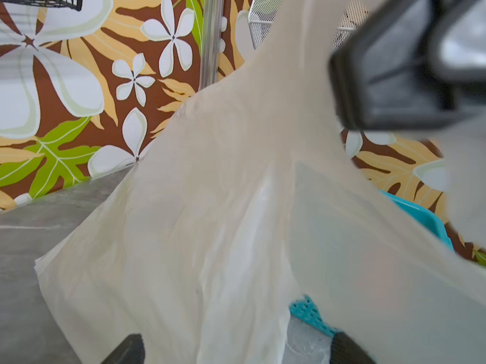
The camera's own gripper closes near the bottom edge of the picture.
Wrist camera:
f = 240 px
* **fingertip-to-teal basket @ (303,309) distance:** 245 millimeters
